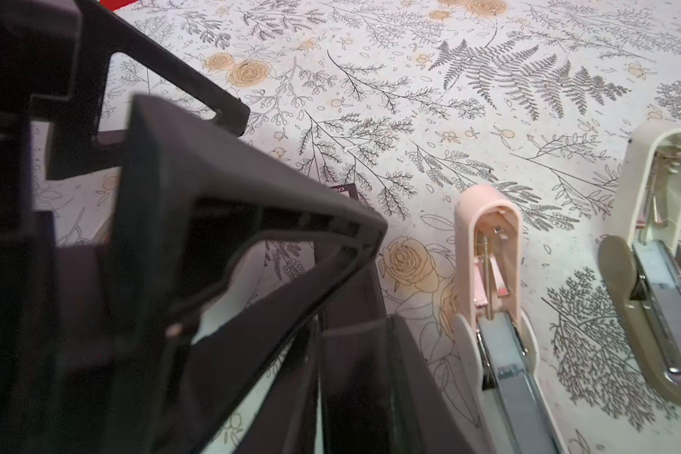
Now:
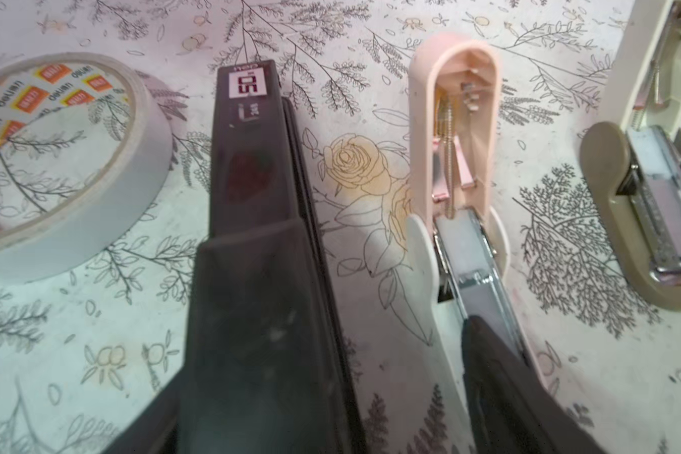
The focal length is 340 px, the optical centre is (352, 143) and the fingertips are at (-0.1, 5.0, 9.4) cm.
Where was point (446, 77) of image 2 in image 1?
[482, 218]
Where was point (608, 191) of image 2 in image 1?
[623, 296]
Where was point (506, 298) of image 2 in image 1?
[537, 390]
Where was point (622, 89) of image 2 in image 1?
[626, 210]
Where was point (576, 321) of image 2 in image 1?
[601, 412]
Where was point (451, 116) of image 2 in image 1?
[487, 242]
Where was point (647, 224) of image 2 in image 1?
[657, 328]
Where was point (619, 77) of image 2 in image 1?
[622, 200]
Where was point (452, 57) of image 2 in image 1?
[486, 210]
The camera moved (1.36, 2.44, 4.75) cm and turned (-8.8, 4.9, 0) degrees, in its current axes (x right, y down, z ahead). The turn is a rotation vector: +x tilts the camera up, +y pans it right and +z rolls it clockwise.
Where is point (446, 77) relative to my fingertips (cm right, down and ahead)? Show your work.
In image 1: (482, 218)
Lens distortion: small, but non-square pixels can throw off triangulation
Depth ≈ 9.1 cm
Right of the camera ≈ 2.5 cm
Down from the camera ≈ -1.6 cm
From the fingertips = (right, down, depth) - fingertips = (2.5, -1.6, 9.1) - (-0.1, 5.0, 9.4) = (2.6, -6.6, -0.3) cm
Between the fingers? no
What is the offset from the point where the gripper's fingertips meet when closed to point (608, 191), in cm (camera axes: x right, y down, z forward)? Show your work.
In image 1: (623, 296)
Lens distortion: small
Corrected for the turn = (623, 296) rotated by (8.8, -4.9, 0) degrees = (566, 230)
Shift in x = 566 - 608 = -42 px
Pixels from centre = 566 - 352 = 214 px
Depth = (focal length · move right - pixels from centre · move ahead) / shift = (340 · 1.36 - 214 · 4.75) / (-42) = (462.4 - 1016.5) / (-42) = -554.1 / (-42) = 13.2 cm
Right of the camera = (x - centre x) · depth / focal length = (608 - 352) · 13.2 / 340 = 9.9 cm
Down from the camera = (y - centre y) · depth / focal length = (191 - 143) · 13.2 / 340 = 1.9 cm
From the fingertips = (right, down, depth) - fingertips = (9.9, 1.9, 13.2) - (-0.1, 5.0, 9.4) = (10.0, -3.1, 3.8) cm
Between the fingers? no
